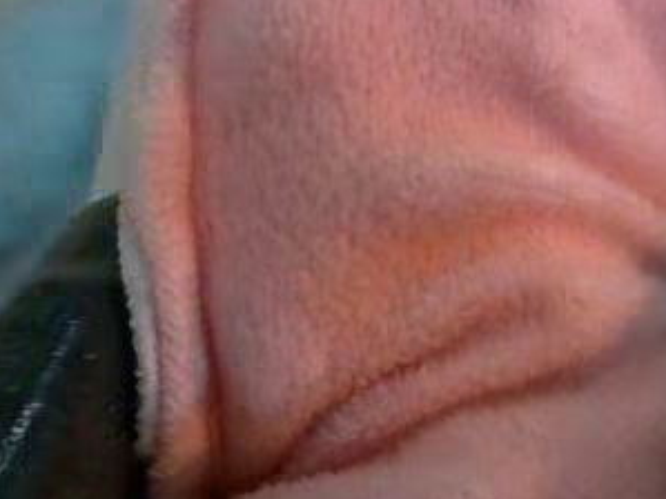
* **depth at the surface at (580,304):** 8.0 centimeters.
* **lens-to-surface at (179,186) distance:** 7.8 centimeters.
* **the surface at (415,194) distance from lens:** 7.3 centimeters.
* **camera depth of the surface at (243,462):** 7.5 centimeters.
* **the surface at (544,152) camera depth:** 7.8 centimeters.
* **the surface at (337,34) distance from lens:** 7.3 centimeters.
